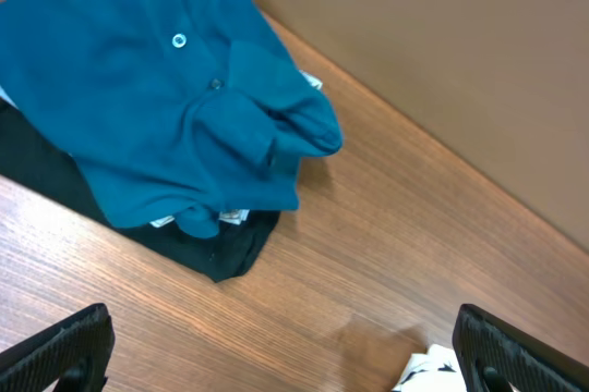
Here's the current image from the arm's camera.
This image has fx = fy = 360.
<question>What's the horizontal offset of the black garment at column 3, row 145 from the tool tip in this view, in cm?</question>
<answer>Approximately 26.1 cm to the left.</answer>
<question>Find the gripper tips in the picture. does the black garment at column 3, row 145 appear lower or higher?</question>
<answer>The black garment at column 3, row 145 is higher in the picture.</answer>
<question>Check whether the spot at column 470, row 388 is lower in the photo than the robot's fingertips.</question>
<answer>Yes.</answer>
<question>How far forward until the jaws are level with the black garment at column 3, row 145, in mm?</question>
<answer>241 mm in the pointing direction.</answer>
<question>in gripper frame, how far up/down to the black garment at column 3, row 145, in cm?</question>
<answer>Move 2.8 cm down.</answer>
